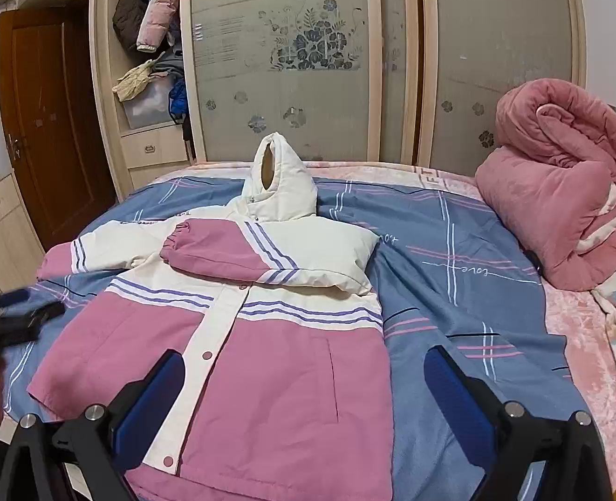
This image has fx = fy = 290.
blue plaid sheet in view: yes
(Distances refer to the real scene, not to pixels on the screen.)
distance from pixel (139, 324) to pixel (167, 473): 250 mm
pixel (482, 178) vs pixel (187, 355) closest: pixel (187, 355)
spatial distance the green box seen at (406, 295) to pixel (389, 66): can't see any green box
